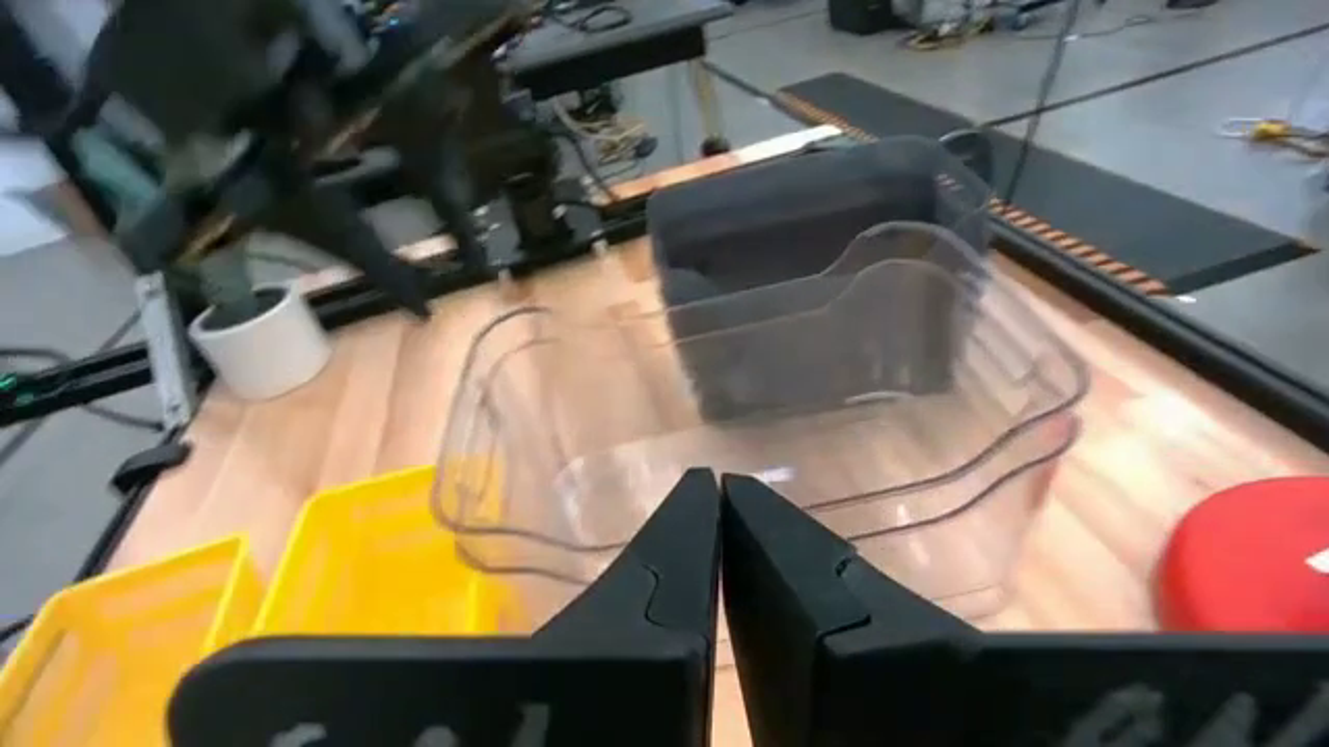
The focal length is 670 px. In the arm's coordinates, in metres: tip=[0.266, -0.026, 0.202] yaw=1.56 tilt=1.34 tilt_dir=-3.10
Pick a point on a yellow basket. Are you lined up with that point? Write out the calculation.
Yellow basket: at (127, 629)
Going straight down, the gripper lands: below the picture
Error right in the picture ≈ -0.372 m
Error up in the picture ≈ 0.159 m
Picture right, in the arm's axes = (cos(yaw), sin(yaw)) = (cos(1.56), sin(1.56)) = (0.011, 1.000)
Picture up, in the arm's axes = (-sin(yaw), cos(yaw)) = (-1.000, 0.011)
Move = error right × picture right + error up × picture up = -0.372 × (0.011, 1.000) + 0.159 × (-1.000, 0.011) = (-0.163, -0.370) m
Goal = tip + move = (0.266, -0.026) + (-0.163, -0.370) = (0.103, -0.396) m
Distance to move = √((-0.163)² + (-0.370)²) = 0.404 m
Lined up (within 0.02 m)? 0.404 ≥ 0.02, so no
